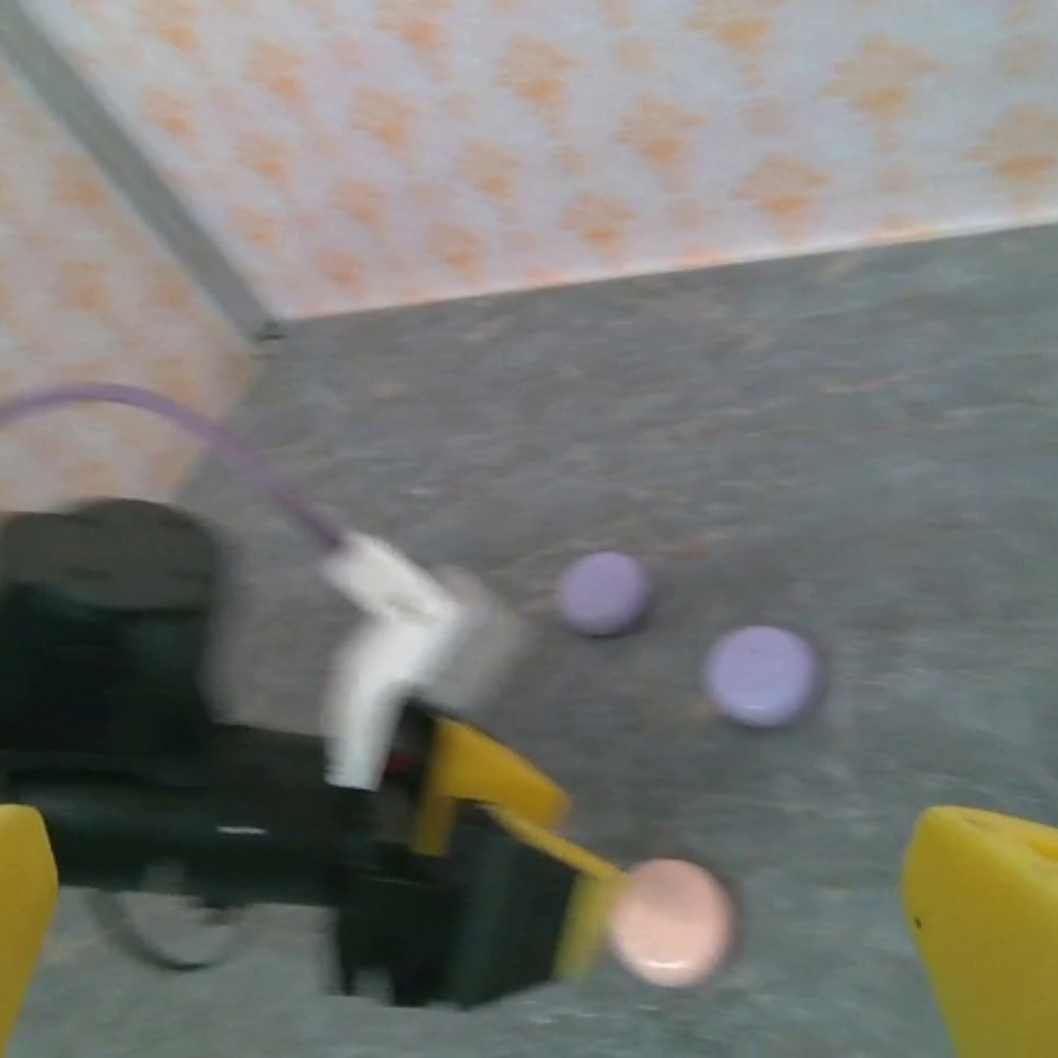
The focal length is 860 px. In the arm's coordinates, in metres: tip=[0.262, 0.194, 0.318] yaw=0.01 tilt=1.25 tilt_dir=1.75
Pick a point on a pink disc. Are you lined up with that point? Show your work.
Pink disc: pixel (671, 920)
Spot straight below the gripper: below the picture
Offset right in the picture ≈ -0.057 m
Offset up in the picture ≈ 0.086 m
Picture right, in the arm's axes = (cos(yaw), sin(yaw)) = (cos(0.01), sin(0.01)) = (1.000, 0.010)
Picture up, in the arm's axes = (-sin(yaw), cos(yaw)) = (-0.010, 1.000)
Move = offset right × picture right + offset up × picture up = -0.057 × (1.000, 0.010) + 0.086 × (-0.010, 1.000) = (-0.058, 0.085) m
Goal = tip + move = (0.262, 0.194) + (-0.058, 0.085) = (0.204, 0.279) m
Distance to move = √((-0.058)² + 0.085²) = 0.103 m
Lined up (within 0.02 m)? 0.103 ≥ 0.02, so no
